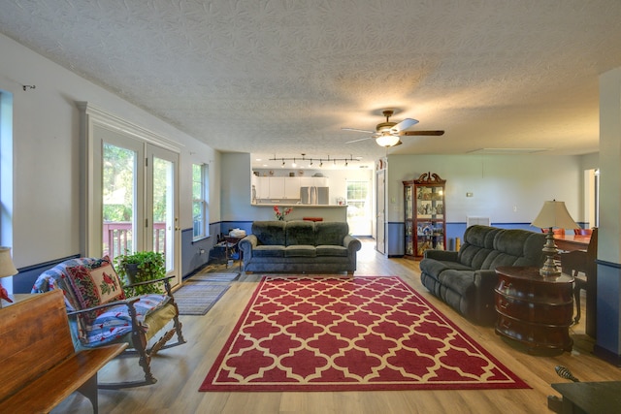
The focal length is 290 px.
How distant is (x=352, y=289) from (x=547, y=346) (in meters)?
2.29

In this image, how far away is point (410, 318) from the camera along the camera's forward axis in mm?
3254

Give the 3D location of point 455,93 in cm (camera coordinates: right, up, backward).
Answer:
(147, 115, -297)

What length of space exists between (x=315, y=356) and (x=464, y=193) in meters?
5.85

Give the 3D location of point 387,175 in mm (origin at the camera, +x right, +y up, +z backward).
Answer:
(1775, 715, -6754)

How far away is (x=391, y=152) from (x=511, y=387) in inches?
200

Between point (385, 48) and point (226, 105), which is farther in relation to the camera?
point (226, 105)

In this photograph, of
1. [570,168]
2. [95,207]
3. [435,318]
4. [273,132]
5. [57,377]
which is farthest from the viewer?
[570,168]

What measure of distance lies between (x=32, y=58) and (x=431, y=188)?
21.5 feet

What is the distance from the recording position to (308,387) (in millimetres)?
2062

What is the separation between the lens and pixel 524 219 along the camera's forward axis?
22.7ft

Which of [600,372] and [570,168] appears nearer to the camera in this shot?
[600,372]

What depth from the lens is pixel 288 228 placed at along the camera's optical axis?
570cm

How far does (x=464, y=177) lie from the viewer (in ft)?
22.4

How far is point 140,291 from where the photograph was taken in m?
2.89

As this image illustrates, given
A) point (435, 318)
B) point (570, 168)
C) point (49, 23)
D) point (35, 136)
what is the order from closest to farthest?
1. point (49, 23)
2. point (35, 136)
3. point (435, 318)
4. point (570, 168)

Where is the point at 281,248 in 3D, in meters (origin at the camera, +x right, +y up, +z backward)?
(-0.51, -0.74, -5.21)

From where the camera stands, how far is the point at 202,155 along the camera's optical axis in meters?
5.52

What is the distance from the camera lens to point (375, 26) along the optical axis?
1.82m

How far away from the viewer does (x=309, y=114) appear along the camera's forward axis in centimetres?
369

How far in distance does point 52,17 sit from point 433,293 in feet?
15.0

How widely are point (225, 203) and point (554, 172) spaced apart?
25.2 ft

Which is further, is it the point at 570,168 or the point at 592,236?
the point at 570,168
